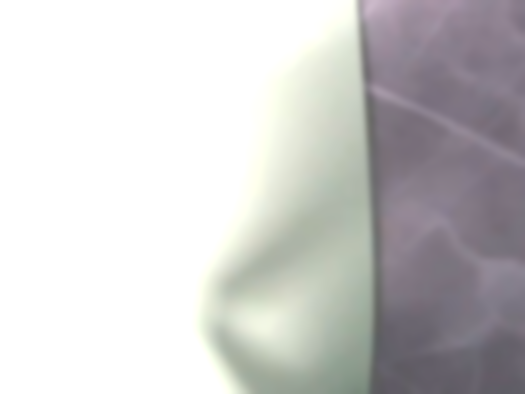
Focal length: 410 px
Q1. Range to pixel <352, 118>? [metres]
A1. About 0.096m from the camera.

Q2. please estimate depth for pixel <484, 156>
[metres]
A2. Somewhere near 0.086m.

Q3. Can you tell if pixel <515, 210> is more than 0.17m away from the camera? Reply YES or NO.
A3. NO

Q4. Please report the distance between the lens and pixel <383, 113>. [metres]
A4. Somewhere near 0.093m.

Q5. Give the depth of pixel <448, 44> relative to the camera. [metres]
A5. Close to 0.087m.

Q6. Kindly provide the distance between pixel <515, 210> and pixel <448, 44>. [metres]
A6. About 0.033m apart.

